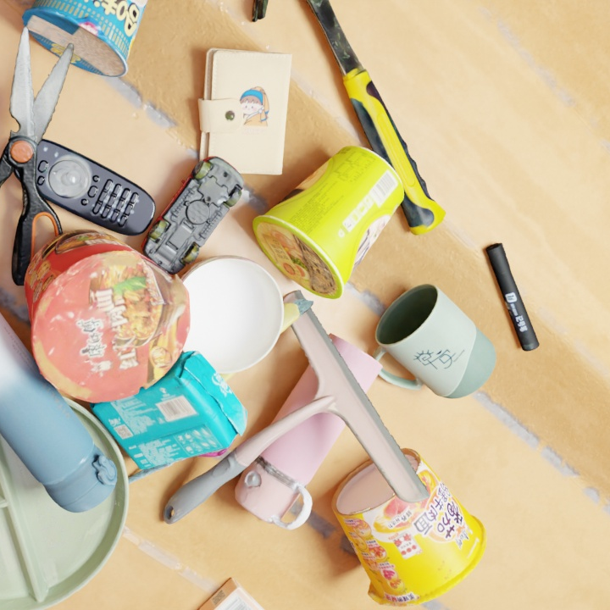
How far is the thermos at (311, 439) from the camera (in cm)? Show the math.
Opposite edges: (361, 349), (260, 519)
True size across the view ≈ 20.2 cm
Apparent size = √((361 − 260)² + (519 − 349)²) = 198 px
Focal length ≈ 780 px
Depth = focal length × true size / apparent size = 780 × 20.2 / 198 = 79.6 cm
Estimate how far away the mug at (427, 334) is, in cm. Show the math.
Opposite edges: (374, 355), (496, 355)
True size across the view ≈ 13.0 cm
Apparent size = 496 − 374 = 122 px
Depth = focal length × true size / apparent size = 780 × 13.0 / 122 = 83.1 cm
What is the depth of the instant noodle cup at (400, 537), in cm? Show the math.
Opposite edges: (370, 462), (429, 601)
True size across the view ≈ 15.9 cm
Apparent size = √((429 − 370)² + (601 − 462)²) = 151 px
Depth = focal length × true size / apparent size = 780 × 15.9 / 151 = 82.1 cm
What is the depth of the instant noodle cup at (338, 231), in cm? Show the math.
Opposite edges: (368, 149), (285, 276)
True size across the view ≈ 14.9 cm
Apparent size = √((368 − 285)² + (276 − 149)²) = 152 px
Depth = focal length × true size / apparent size = 780 × 14.9 / 152 = 76.5 cm
